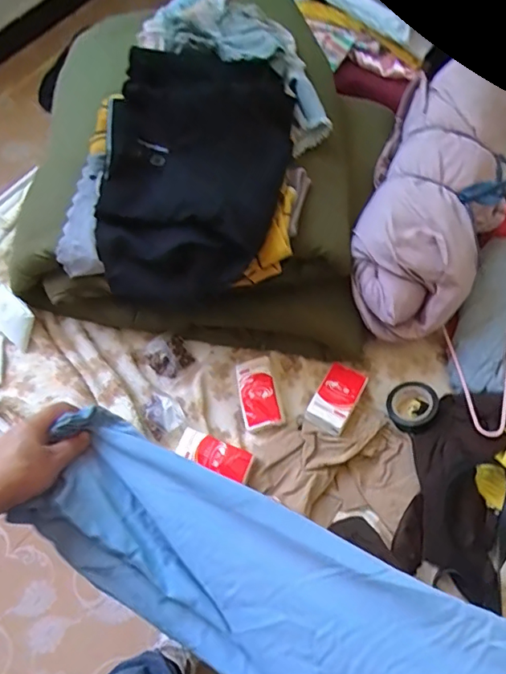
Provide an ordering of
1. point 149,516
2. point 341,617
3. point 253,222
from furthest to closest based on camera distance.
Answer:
point 253,222, point 149,516, point 341,617

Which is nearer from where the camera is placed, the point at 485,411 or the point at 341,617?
the point at 341,617

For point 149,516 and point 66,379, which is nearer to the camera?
point 149,516

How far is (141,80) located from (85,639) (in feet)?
3.379

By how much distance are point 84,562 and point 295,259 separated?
0.417 meters

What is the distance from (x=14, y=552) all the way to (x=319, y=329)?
840mm

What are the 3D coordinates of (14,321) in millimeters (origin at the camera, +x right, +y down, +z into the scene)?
(-344, -23, 763)

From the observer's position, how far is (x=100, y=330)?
0.800 m

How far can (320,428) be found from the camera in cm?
70.7

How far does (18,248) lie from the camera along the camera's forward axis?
0.719 meters

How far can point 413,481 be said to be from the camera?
69.9 centimetres

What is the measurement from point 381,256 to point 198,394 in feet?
1.043

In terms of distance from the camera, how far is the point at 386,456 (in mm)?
711

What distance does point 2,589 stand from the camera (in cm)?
108.8

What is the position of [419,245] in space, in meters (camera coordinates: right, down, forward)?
(0.210, -0.116, 0.664)

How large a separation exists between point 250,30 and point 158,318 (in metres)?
0.407

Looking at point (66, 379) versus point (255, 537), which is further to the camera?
point (66, 379)

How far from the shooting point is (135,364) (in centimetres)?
77.6

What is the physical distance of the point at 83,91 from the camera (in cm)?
80.5

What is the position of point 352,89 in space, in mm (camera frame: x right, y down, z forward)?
(171, -428, 911)

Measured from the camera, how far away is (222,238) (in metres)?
0.602

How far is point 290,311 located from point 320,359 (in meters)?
0.094

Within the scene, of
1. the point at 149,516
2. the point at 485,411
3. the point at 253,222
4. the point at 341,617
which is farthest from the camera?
the point at 485,411
